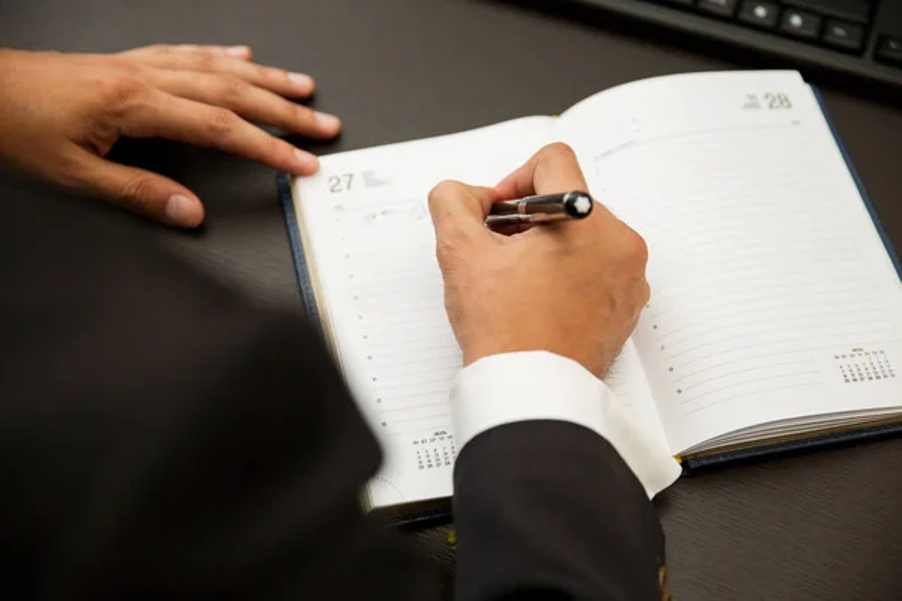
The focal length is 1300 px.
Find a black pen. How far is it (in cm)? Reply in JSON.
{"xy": [541, 209], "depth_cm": 60.9}
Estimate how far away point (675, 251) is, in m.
0.662
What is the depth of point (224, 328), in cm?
48.3
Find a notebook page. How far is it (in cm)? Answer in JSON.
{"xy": [406, 292], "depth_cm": 66.2}
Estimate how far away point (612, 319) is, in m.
0.624
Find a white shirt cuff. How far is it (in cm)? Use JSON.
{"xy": [556, 401], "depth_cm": 56.9}
